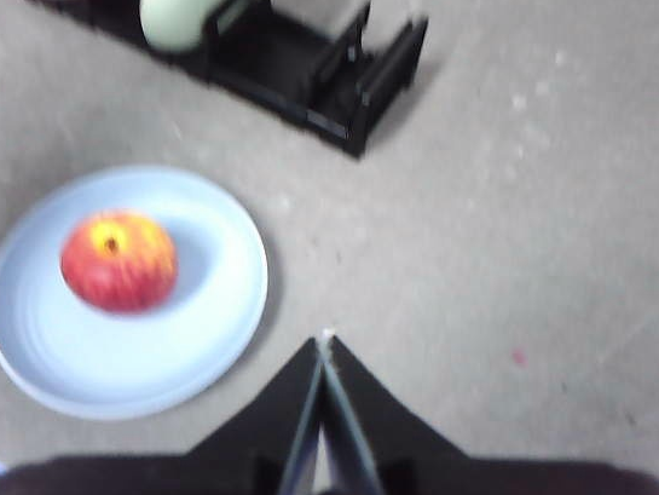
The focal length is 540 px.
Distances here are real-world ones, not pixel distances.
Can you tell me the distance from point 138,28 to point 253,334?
0.339 metres

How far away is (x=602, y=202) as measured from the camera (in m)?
0.492

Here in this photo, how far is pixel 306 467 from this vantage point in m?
0.100

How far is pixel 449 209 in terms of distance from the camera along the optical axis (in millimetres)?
480

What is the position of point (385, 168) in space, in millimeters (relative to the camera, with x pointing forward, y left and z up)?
(497, -51, 72)

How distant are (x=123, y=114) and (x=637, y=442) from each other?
50.3 cm

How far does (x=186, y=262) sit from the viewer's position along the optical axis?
1.451 ft

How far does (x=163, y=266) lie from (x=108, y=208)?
107mm

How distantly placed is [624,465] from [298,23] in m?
0.482

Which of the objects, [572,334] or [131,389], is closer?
[131,389]

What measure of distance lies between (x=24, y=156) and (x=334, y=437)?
1.543ft

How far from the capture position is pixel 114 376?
389 millimetres

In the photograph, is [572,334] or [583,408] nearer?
[583,408]

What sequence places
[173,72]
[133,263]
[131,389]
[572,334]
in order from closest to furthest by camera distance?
[133,263], [131,389], [572,334], [173,72]

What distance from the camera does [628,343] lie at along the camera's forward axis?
43.2 centimetres

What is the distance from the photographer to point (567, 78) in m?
0.561

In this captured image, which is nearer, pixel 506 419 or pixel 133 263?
pixel 133 263

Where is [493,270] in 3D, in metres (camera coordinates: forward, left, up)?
(0.455, -0.137, -0.019)

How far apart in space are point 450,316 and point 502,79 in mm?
269

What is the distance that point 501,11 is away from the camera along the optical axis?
0.603m

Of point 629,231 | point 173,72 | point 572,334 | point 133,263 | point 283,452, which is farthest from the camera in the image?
point 173,72

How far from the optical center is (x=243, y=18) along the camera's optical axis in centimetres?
52.8

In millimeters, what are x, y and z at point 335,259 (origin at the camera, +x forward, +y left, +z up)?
(451, -5, -10)
